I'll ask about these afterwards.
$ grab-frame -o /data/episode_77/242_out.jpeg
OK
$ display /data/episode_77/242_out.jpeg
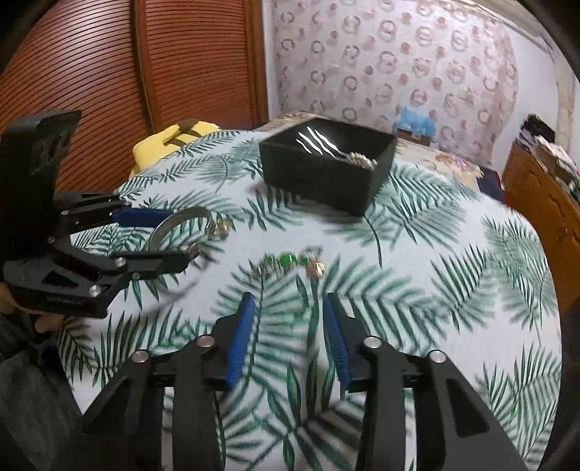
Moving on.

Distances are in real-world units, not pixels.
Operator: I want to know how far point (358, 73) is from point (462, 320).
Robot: roughly 2.14 meters
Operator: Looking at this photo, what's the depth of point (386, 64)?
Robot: Looks like 1.31 meters.
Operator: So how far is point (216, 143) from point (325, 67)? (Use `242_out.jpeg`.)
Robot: 1.92 meters or so.
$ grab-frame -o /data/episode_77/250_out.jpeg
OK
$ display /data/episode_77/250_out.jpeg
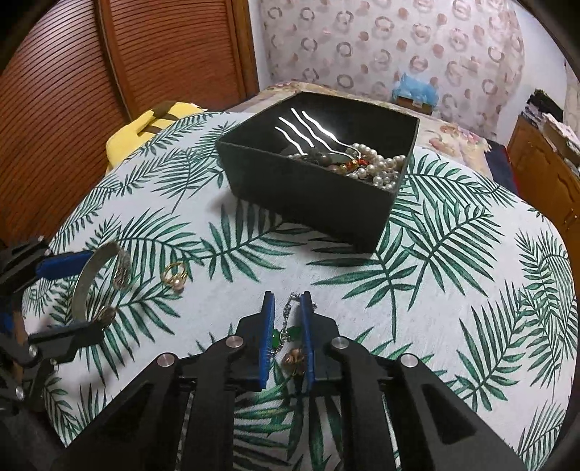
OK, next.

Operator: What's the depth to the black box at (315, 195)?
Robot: Looks like 0.13 meters.
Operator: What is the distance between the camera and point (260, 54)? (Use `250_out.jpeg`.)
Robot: Looks like 1.55 meters.
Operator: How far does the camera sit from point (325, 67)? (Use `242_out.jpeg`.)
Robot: About 1.57 meters from the camera.
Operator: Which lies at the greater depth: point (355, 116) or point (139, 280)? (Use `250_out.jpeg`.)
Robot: It's point (355, 116).
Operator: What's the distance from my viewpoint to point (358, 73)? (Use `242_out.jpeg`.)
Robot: Approximately 1.48 meters.
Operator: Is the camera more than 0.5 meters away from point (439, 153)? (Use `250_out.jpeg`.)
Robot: yes
